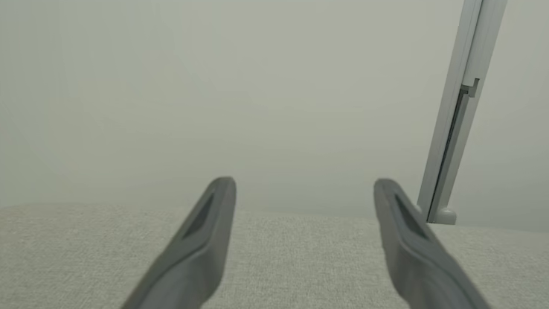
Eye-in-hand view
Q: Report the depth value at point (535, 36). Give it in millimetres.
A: 576 mm
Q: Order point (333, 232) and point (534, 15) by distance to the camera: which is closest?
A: point (333, 232)
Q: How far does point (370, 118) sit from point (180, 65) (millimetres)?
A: 354 mm
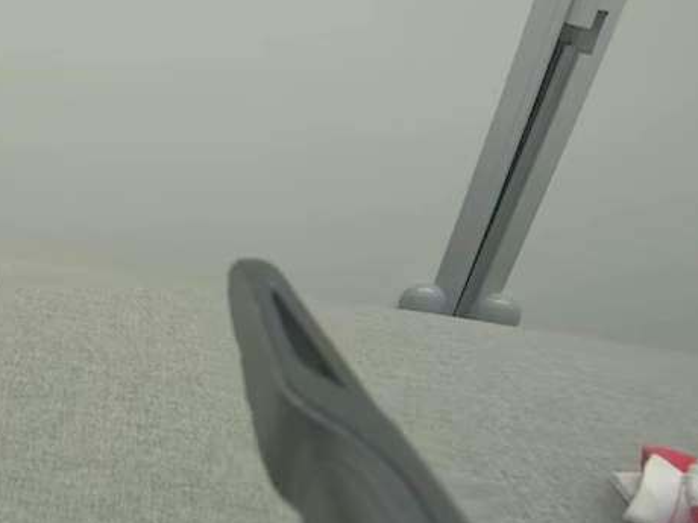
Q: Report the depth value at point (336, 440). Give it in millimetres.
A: 79 mm
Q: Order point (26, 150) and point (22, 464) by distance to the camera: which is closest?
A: point (22, 464)
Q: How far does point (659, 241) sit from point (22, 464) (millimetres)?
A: 659 mm
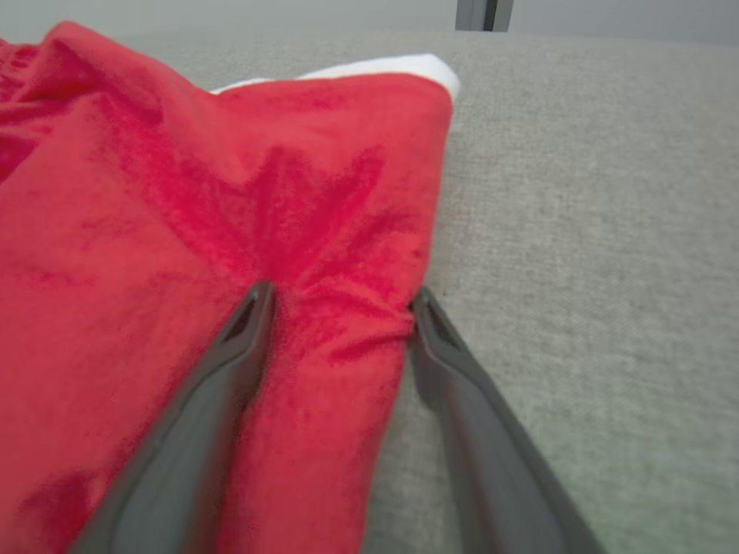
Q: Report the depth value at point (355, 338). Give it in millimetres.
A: 86 mm
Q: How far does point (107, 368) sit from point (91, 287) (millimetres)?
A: 23 mm
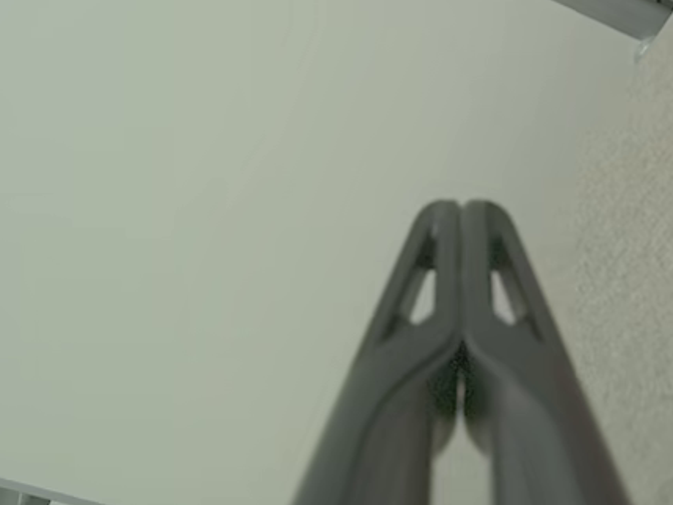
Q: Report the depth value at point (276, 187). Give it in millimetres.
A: 826 mm
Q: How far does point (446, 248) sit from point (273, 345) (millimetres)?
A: 918 mm
